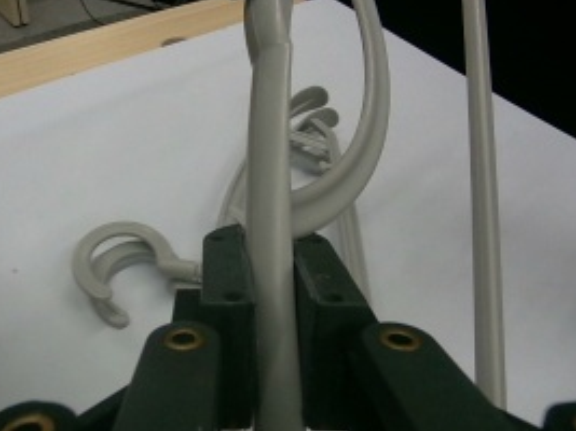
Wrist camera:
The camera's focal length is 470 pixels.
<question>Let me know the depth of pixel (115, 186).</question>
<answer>Estimated at 35.0 centimetres.</answer>
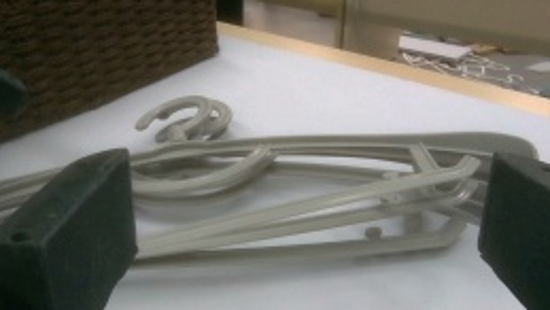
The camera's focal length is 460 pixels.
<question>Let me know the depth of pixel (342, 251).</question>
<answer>Estimated at 27.3 centimetres.</answer>
